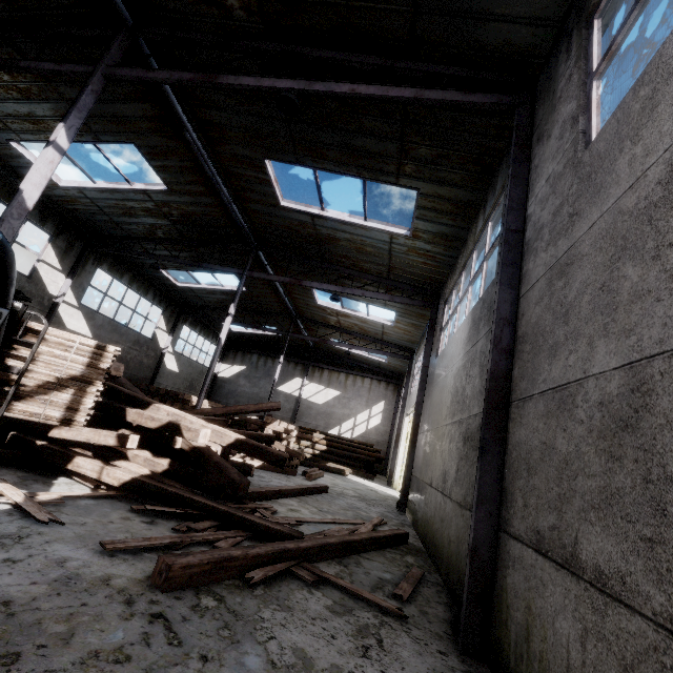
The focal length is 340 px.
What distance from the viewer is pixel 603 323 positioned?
244 cm

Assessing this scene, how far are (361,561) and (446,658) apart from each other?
7.36 ft

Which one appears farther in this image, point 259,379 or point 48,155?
point 259,379

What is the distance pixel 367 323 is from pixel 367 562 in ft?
47.5

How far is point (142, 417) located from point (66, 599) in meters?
3.99

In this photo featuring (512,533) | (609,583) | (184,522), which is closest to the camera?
(609,583)

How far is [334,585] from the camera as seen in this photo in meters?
4.11

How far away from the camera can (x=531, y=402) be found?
3344mm

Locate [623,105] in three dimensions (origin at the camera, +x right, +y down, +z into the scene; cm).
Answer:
(234, -188, 275)

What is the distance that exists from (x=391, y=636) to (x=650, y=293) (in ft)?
12.0

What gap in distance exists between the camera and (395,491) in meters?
16.6

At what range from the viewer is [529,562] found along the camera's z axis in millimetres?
2797

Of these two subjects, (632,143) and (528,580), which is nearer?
(632,143)

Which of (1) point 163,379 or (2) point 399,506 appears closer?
(2) point 399,506

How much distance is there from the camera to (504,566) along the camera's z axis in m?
3.23

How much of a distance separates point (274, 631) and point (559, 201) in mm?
4994

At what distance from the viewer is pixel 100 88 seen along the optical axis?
21.7ft

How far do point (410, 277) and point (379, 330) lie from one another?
7075 mm

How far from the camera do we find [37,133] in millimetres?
10219

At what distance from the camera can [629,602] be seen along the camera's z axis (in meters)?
1.75

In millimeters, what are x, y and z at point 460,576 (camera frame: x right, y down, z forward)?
(1625, 3160, 4426)

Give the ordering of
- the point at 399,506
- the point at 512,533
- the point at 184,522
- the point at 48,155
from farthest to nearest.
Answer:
1. the point at 399,506
2. the point at 48,155
3. the point at 184,522
4. the point at 512,533

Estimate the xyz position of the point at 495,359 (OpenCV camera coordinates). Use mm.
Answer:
(1940, 275, 4098)
